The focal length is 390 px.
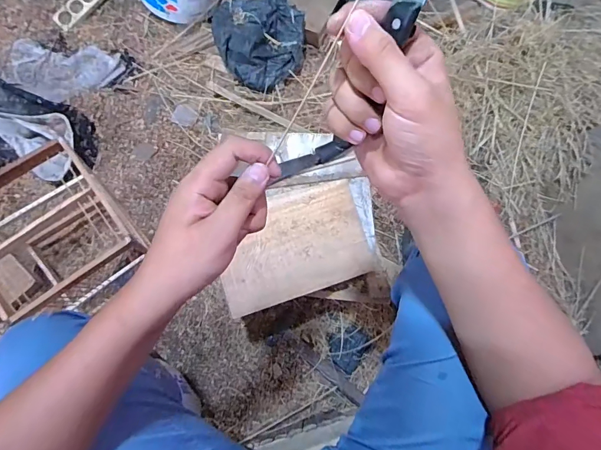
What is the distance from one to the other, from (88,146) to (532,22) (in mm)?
1146

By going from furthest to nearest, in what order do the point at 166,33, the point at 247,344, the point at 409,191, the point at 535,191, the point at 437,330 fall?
the point at 166,33, the point at 535,191, the point at 247,344, the point at 437,330, the point at 409,191

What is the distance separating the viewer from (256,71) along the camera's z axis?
1010 mm

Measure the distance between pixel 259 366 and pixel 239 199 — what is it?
0.662m

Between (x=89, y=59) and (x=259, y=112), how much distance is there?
0.463m

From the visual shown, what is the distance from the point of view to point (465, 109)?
3.378 ft

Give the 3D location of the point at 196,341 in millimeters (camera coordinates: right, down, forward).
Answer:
(-241, 271, 901)

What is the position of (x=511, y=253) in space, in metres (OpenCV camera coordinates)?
(0.164, 0.022, 0.304)

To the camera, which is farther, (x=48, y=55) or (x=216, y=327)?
(x=48, y=55)

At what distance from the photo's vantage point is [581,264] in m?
0.896

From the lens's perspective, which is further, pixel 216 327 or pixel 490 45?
pixel 490 45

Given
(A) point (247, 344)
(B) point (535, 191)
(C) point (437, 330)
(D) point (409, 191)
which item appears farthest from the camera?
(B) point (535, 191)

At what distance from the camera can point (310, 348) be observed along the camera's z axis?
2.849ft

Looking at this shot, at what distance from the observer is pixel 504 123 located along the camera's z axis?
100.2cm

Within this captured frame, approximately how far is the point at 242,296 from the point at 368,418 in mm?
291

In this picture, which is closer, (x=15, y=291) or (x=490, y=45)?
(x=15, y=291)

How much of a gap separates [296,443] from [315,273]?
28.6 centimetres

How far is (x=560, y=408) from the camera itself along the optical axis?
31.0 cm

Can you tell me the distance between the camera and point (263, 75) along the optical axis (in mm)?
1021

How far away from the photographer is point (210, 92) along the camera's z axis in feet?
3.336

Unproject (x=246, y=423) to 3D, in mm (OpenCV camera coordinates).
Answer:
(-115, 422, 826)

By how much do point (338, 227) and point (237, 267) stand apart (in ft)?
0.670

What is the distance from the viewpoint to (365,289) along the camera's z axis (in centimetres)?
76.6
